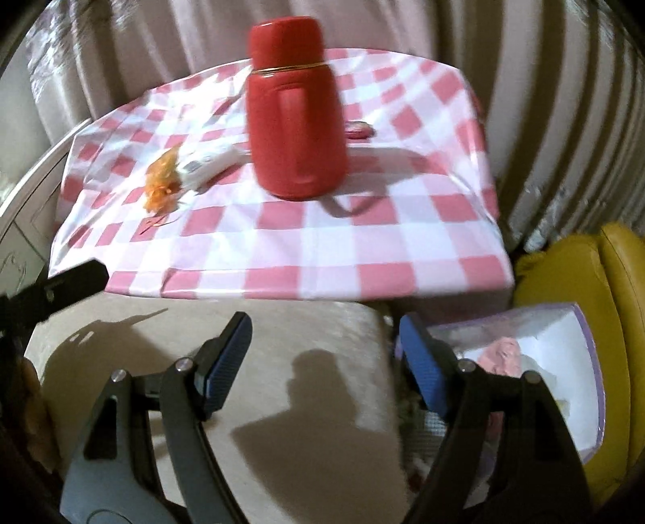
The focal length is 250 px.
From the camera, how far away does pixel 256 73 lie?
8.60 inches

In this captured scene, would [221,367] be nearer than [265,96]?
Yes

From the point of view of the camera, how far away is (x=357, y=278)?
23.7 centimetres

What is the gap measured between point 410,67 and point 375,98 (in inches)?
4.64

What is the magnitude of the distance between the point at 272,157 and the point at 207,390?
26.1cm

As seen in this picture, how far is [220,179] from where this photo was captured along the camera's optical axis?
37.1 centimetres

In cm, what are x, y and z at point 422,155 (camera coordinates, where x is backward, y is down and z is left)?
(-38.5, -16.5, -16.7)

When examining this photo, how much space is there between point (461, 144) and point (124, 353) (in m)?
0.516

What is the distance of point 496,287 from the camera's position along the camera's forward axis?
22.4 centimetres

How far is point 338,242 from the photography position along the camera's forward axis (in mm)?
267

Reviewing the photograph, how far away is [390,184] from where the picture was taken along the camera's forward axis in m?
0.332

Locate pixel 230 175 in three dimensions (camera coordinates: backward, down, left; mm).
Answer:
(-377, -126, 159)

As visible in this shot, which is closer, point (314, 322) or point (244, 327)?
point (244, 327)

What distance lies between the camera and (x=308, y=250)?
10.35 inches

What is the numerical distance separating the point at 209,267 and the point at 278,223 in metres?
0.097

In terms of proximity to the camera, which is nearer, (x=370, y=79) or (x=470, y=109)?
(x=470, y=109)

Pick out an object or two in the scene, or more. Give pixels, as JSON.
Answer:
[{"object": "beige cushion", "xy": [282, 363]}]

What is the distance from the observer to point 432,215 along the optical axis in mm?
288
